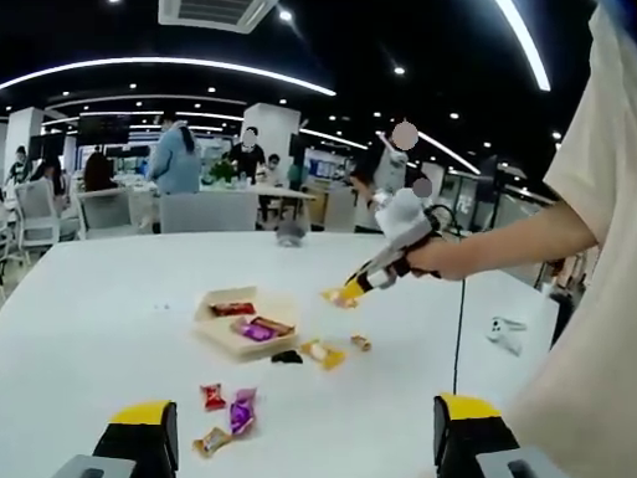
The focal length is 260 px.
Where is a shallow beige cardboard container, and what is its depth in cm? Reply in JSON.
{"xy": [275, 307], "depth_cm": 58.4}
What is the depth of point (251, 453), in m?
0.259
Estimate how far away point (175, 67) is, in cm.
323.3
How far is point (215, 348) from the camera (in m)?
0.429
